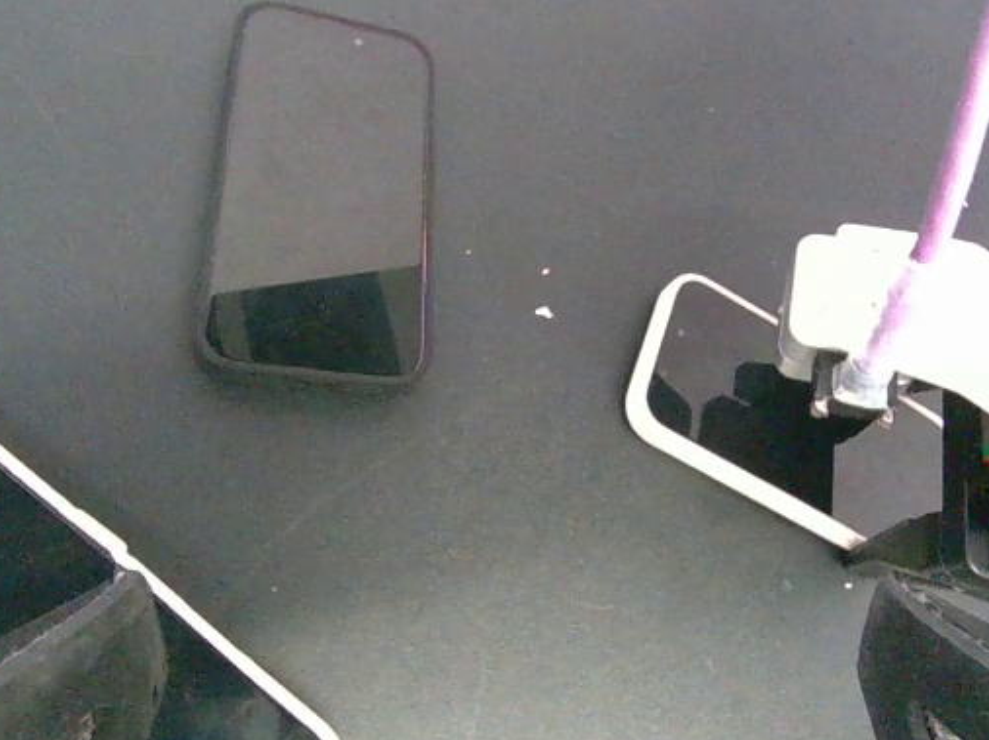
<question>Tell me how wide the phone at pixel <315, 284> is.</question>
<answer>2.8 in</answer>
